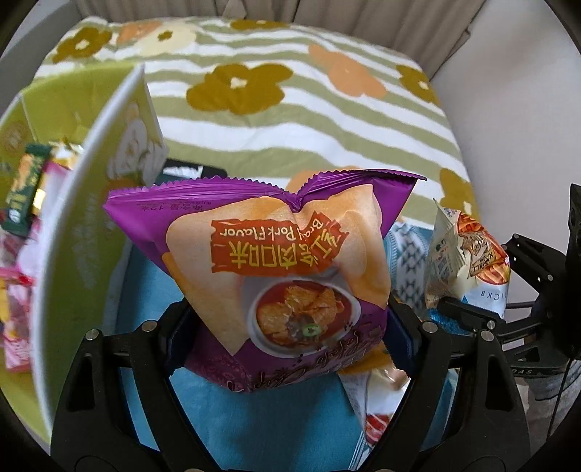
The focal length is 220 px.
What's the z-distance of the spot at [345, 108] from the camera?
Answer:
53.5 cm from the camera.
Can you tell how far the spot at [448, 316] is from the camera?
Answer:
11.6 cm, roughly.
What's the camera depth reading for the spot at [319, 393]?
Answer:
Depth: 16.4 cm.
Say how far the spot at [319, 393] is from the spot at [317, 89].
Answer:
Roughly 62.4 cm.
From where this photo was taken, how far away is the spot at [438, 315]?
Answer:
Roughly 12.6 cm.
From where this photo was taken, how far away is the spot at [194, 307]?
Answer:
7.2 cm or so.
